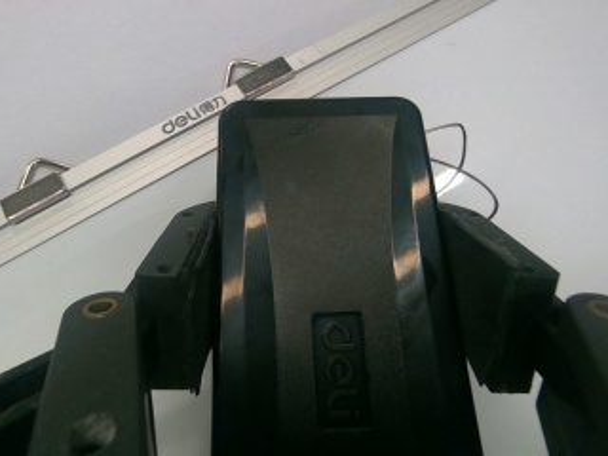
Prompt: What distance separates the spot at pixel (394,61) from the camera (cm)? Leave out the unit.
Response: 14.3

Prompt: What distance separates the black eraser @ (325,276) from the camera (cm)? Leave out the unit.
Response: 7.6

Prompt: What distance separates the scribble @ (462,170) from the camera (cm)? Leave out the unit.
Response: 13.1

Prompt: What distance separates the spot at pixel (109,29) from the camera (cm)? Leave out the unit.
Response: 15.8

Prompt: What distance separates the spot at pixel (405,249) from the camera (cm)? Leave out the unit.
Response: 7.9

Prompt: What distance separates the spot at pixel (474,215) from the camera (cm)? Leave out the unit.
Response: 8.5

